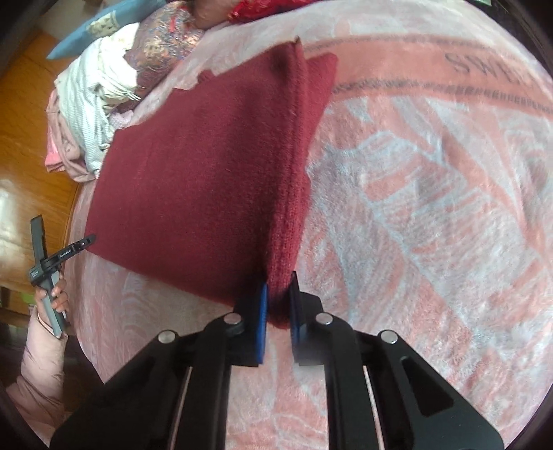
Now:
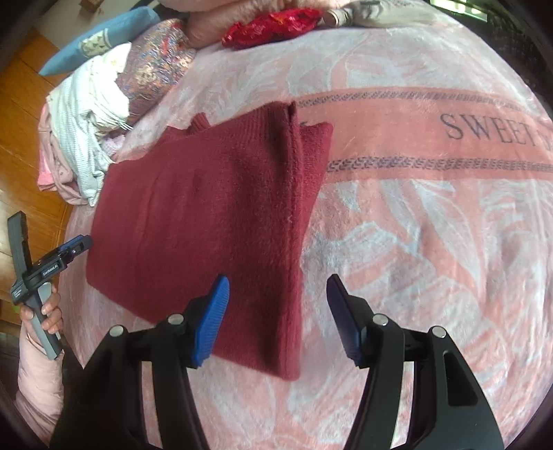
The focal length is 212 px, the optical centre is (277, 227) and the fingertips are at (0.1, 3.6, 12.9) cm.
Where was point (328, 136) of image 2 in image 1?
[333, 63]
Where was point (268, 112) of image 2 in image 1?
[273, 50]
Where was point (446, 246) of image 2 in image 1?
[474, 158]
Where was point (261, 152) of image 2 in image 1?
[265, 79]
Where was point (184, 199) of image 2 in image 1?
[184, 133]
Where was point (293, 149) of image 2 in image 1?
[297, 68]
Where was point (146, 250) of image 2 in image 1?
[142, 194]
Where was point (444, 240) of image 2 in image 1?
[470, 151]
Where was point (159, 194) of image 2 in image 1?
[161, 138]
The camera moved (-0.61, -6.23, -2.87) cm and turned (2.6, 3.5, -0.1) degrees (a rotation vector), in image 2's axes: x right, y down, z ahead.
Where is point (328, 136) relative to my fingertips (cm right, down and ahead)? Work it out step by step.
Match in image 1: (333, 63)
Lens distortion: too large to triangulate
Depth ≈ 19.6 cm
Right of the camera ≈ 5.1 cm
Down from the camera ≈ -9.2 cm
Offset = (right, down, depth) − fingertips = (5.1, -9.2, 19.6) − (0.1, 3.6, 12.9) = (5.0, -12.8, 6.7) cm
Between the fingers? no
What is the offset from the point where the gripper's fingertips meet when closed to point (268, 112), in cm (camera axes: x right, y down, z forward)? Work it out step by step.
Match in image 1: (273, 50)
Lens distortion: too large to triangulate
Depth ≈ 21.9 cm
Right of the camera ≈ -1.1 cm
Down from the camera ≈ -13.2 cm
Offset = (right, down, depth) − fingertips = (-1.1, -13.2, 21.9) − (0.1, 3.6, 12.9) = (-1.2, -16.8, 9.0) cm
Between the fingers? no
